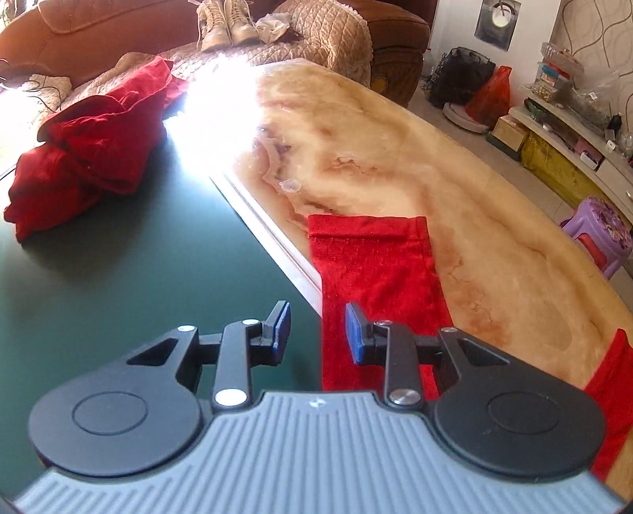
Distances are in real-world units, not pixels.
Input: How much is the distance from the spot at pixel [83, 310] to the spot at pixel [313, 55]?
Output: About 970 millimeters, straight-line.
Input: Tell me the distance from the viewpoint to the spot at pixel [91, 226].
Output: 212 millimeters or so.
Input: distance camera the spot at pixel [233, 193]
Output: About 243 millimeters.
